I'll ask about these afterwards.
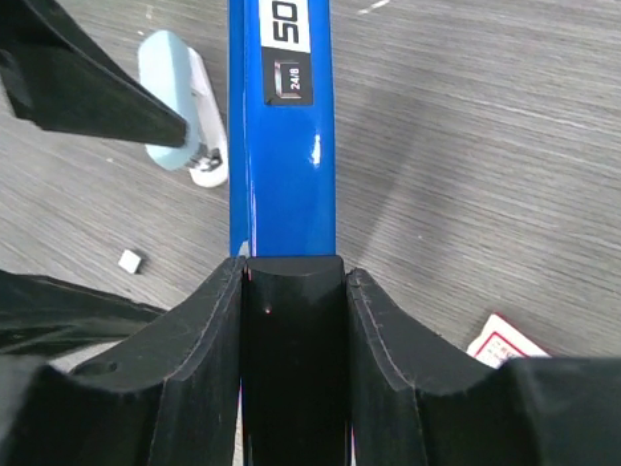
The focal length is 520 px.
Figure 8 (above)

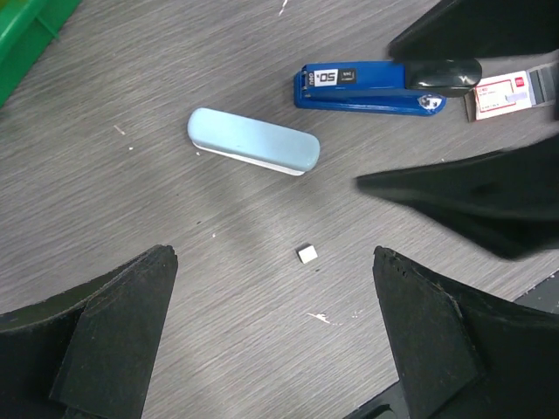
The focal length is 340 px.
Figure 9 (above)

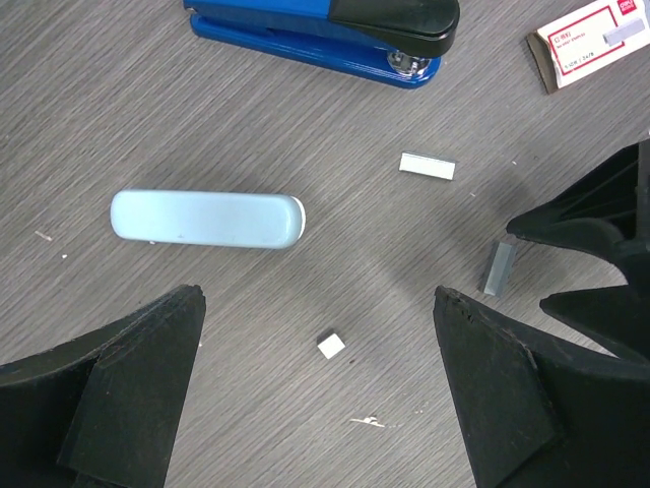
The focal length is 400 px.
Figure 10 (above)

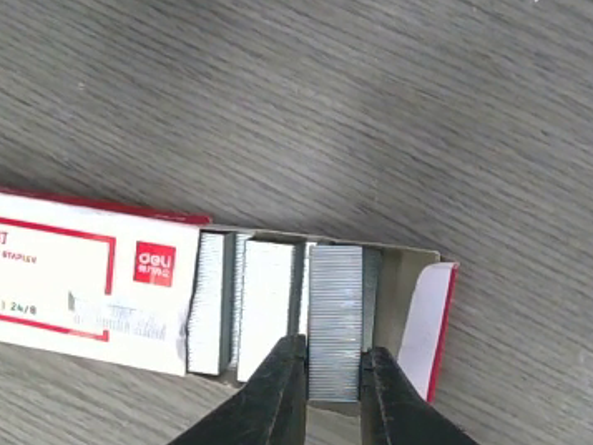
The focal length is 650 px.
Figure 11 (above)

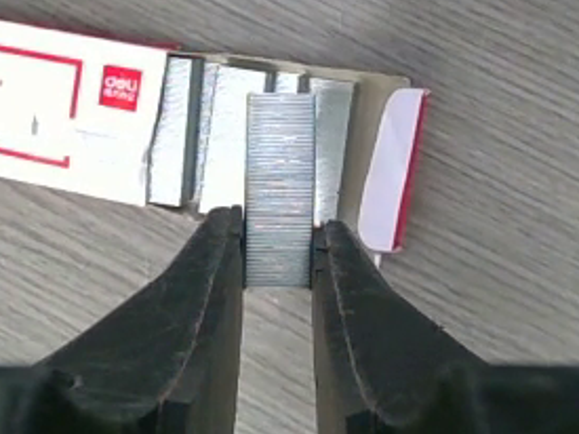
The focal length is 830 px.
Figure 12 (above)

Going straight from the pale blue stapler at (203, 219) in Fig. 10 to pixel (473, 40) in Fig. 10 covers 201 mm.
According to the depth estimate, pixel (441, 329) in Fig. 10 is 141 mm from the camera.
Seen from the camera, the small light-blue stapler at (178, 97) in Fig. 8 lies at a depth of 305 mm.
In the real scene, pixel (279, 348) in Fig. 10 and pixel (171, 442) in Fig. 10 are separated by 146 mm, point to point.
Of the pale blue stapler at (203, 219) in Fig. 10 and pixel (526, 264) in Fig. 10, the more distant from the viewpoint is pixel (526, 264) in Fig. 10.
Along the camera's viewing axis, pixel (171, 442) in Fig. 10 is 119 mm out.
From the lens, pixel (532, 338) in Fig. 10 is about 92 mm away.
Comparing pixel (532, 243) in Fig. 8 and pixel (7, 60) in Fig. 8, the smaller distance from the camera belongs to pixel (7, 60) in Fig. 8.
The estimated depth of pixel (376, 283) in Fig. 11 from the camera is 151 mm.
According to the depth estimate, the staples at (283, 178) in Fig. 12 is 147 mm from the camera.
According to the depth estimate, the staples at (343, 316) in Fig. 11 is 145 mm from the camera.
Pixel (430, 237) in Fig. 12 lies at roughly 197 mm from the camera.
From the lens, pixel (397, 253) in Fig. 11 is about 150 mm away.
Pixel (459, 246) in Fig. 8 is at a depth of 270 mm.
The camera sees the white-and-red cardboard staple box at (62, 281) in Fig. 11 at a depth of 164 mm.
